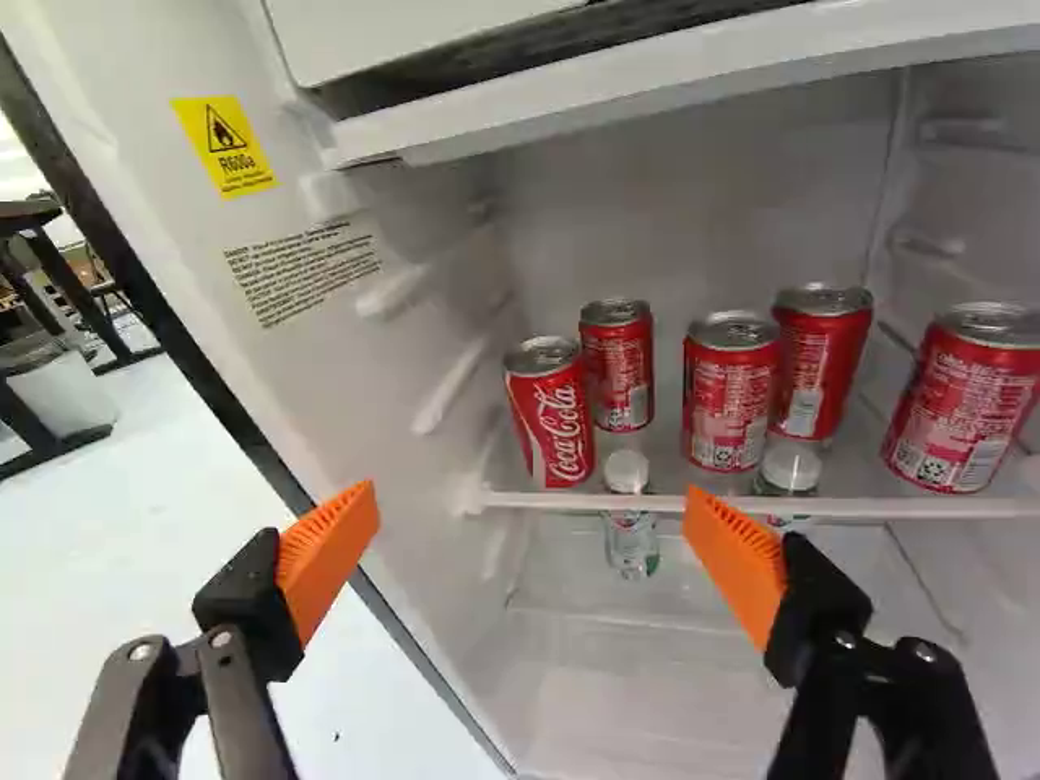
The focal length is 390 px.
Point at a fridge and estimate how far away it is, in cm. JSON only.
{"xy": [452, 174], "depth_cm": 31.3}
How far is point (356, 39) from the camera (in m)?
0.147
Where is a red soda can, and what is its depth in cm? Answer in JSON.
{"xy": [615, 325], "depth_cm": 28.5}
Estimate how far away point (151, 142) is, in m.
0.119
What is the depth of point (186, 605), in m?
0.719
